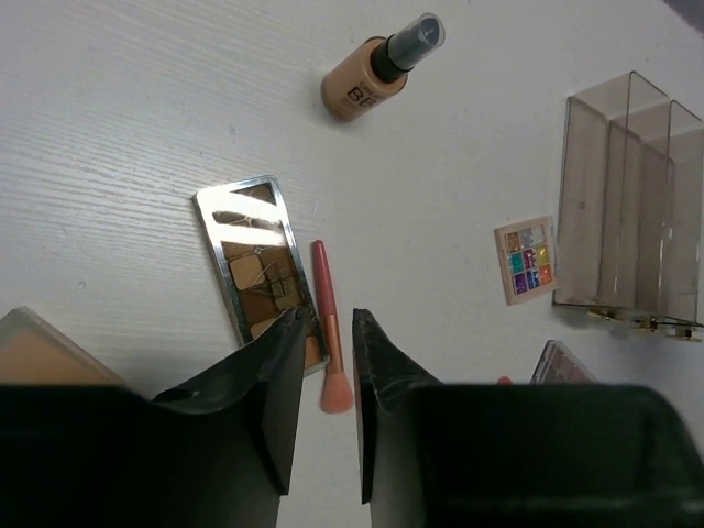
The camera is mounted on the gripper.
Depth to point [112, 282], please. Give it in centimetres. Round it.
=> 23 centimetres.
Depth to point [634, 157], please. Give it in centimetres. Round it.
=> 51 centimetres.
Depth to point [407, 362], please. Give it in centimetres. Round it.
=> 10 centimetres.
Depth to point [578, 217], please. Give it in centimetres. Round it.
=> 45 centimetres.
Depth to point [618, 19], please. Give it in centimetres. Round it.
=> 51 centimetres.
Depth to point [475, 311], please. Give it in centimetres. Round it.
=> 37 centimetres.
